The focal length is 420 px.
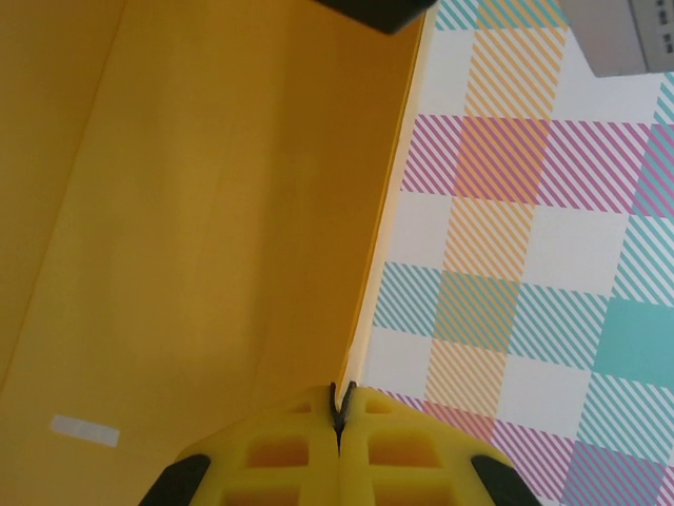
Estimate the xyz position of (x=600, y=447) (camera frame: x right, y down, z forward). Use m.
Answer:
(0.309, 0.221, 0.471)

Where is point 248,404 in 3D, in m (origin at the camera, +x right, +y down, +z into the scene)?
(-0.026, 0.046, 0.128)

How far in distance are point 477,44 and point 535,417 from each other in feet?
1.41

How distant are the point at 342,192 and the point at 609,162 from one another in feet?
1.33

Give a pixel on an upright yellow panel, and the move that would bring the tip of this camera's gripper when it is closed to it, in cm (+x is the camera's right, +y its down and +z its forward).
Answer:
(211, 211), offset (-3.9, -4.8, 3.4)

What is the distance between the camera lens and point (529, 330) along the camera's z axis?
0.47m

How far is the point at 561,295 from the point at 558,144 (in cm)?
16.2

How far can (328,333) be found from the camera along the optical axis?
126 mm

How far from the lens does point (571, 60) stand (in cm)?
40.7

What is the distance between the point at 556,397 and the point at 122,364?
49.6 cm

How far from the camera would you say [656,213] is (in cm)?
40.7

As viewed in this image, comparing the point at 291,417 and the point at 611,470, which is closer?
the point at 291,417

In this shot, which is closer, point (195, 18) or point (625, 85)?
point (195, 18)

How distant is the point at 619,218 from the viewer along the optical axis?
419 mm

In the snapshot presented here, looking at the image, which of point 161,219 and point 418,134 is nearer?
point 161,219

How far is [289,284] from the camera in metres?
0.13

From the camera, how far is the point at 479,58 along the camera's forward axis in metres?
0.44

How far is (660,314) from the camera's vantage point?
42.3 centimetres
